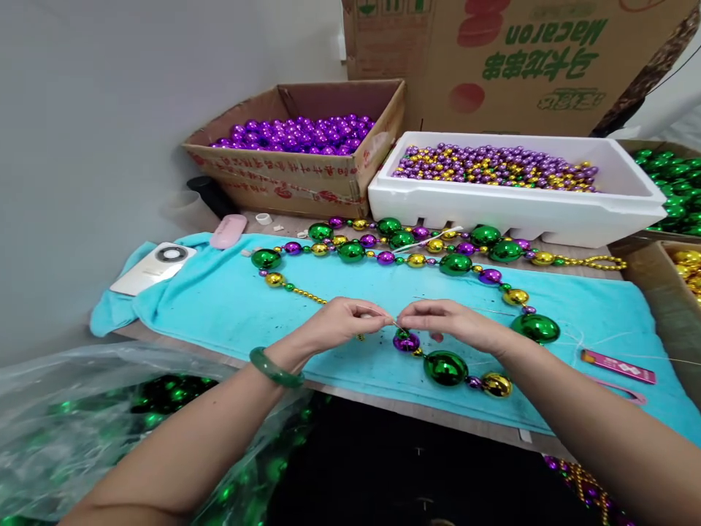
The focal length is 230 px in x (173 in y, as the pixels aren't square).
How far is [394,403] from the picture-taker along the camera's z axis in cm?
31.2

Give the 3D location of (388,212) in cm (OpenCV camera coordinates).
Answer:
(8.9, -15.5, 53.0)

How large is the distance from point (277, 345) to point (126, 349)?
0.969ft

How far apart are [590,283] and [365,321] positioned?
45.5 cm

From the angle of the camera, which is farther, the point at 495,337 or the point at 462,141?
the point at 462,141

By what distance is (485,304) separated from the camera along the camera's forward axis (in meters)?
0.40

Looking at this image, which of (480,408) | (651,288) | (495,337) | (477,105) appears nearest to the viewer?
(495,337)

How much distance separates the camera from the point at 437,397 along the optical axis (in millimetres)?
310

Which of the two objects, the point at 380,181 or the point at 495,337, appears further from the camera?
the point at 380,181

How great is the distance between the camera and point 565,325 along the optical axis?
36.1 cm

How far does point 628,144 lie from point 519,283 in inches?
39.38

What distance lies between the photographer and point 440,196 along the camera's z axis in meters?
0.45

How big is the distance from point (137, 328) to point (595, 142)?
3.607 ft

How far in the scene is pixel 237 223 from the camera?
59.7 cm

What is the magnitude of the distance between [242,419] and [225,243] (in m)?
0.45

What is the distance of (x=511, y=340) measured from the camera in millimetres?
228

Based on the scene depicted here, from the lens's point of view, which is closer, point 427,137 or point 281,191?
point 281,191

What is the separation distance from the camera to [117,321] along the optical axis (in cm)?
45.9

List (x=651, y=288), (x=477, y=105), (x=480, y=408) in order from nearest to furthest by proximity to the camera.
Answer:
(x=480, y=408) → (x=651, y=288) → (x=477, y=105)

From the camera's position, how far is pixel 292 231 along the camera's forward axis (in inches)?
23.08

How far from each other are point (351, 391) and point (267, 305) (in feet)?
0.79

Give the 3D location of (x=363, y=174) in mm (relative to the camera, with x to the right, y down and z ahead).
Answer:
(27, -231, 455)

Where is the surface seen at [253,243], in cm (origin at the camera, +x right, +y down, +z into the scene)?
(-22.6, -6.1, 55.1)
